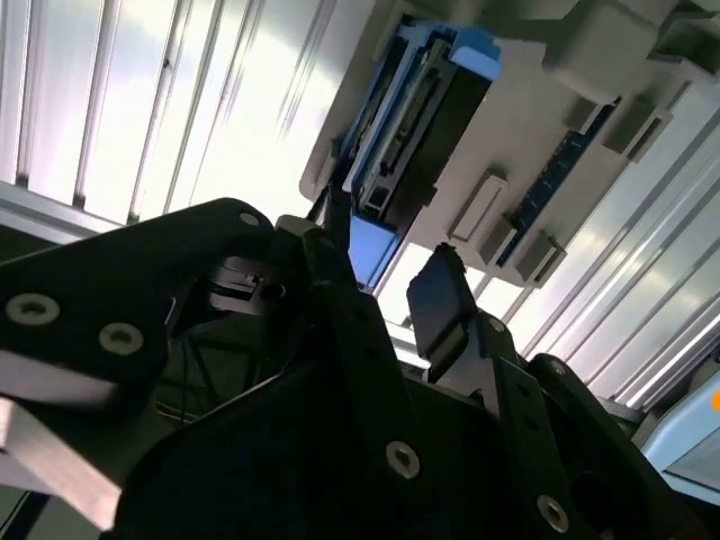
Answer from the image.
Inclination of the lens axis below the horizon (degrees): 60
